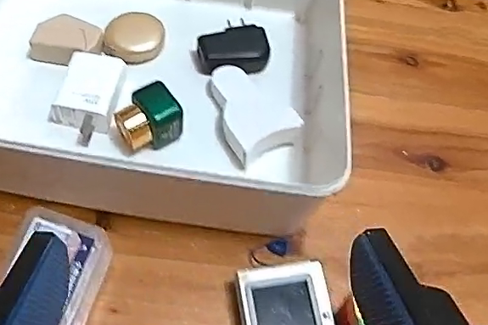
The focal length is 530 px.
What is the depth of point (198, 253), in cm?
34.5
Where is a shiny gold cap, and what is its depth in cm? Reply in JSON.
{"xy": [135, 37], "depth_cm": 43.6}
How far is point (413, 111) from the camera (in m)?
0.432
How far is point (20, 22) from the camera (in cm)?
46.1
